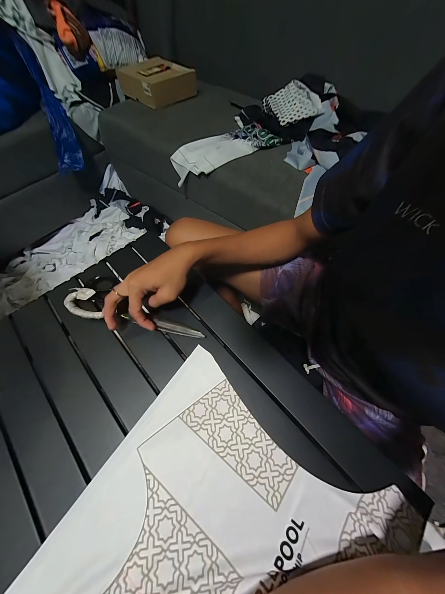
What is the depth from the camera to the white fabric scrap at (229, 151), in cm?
64.7
